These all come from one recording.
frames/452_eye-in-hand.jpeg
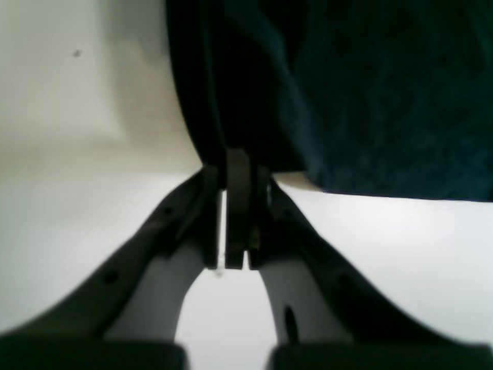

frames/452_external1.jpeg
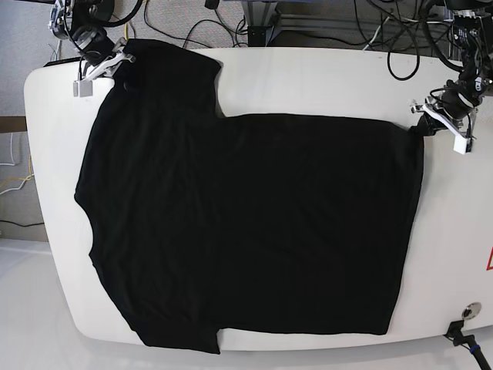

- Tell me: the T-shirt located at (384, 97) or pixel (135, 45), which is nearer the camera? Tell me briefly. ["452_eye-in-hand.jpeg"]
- Of pixel (135, 45) and the T-shirt located at (384, 97), the one nearer the lens is pixel (135, 45).
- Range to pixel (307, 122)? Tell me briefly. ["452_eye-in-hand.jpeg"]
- From the lens, pixel (307, 122) is about 15.6cm away.
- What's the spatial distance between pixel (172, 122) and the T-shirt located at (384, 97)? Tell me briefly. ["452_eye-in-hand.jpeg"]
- The distance of pixel (172, 122) from the T-shirt located at (384, 97) is about 12.8cm.
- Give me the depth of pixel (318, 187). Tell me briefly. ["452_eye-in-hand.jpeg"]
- Looking through the camera, pixel (318, 187) is about 16.8cm away.
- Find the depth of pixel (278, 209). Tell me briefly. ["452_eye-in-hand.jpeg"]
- Looking through the camera, pixel (278, 209) is about 8.6cm away.
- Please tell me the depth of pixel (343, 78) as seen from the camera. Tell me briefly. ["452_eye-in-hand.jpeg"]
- The range from the camera to pixel (343, 78) is 16.4cm.
